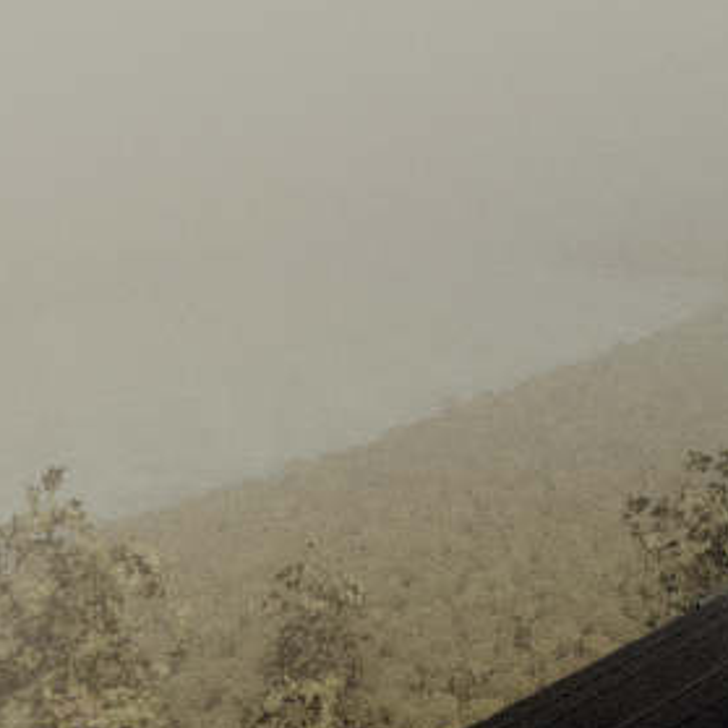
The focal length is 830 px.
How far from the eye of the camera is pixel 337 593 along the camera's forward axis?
1509 centimetres

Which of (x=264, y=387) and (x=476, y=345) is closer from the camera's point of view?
(x=264, y=387)

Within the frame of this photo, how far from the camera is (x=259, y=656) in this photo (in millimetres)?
17952

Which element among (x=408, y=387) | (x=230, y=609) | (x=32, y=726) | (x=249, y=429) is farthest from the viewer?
(x=408, y=387)

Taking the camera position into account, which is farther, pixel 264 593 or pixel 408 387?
pixel 408 387

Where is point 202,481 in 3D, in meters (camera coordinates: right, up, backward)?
(-5.20, -3.84, -28.08)

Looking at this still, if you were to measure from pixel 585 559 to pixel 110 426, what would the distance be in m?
21.4

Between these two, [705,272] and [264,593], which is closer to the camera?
[264,593]

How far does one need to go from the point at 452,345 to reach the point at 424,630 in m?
25.9

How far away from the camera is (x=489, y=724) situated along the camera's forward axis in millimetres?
7823

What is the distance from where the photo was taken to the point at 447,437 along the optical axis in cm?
2825

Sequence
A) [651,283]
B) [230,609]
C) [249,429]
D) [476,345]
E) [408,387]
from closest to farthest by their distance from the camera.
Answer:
1. [230,609]
2. [249,429]
3. [408,387]
4. [476,345]
5. [651,283]

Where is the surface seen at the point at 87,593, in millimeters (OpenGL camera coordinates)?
(-3807, -3196, -12101)

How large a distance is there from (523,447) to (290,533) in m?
8.67

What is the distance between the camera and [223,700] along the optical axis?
655 inches

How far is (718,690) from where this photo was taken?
25.0 ft

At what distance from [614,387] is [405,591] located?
51.8 feet

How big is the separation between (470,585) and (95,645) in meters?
9.07

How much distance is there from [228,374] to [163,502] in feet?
47.9

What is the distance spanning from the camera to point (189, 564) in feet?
71.1

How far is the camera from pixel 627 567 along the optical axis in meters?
20.0
